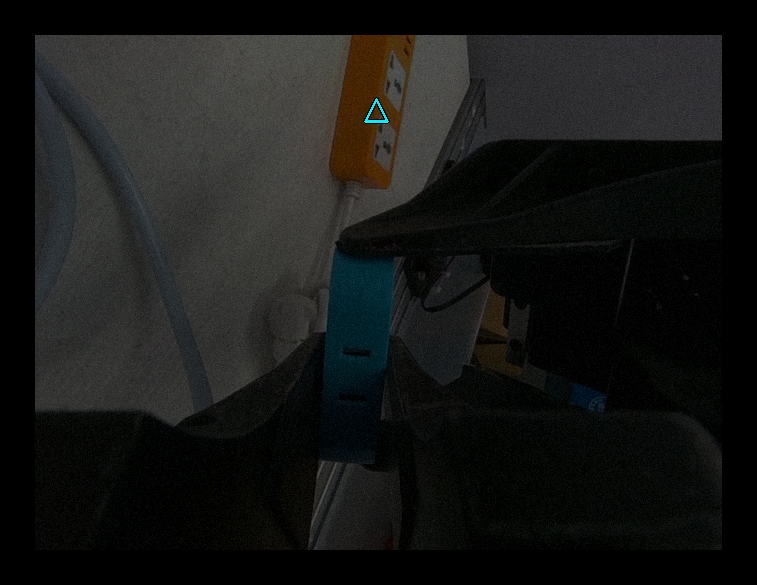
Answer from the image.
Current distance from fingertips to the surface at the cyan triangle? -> 22.0 centimetres.
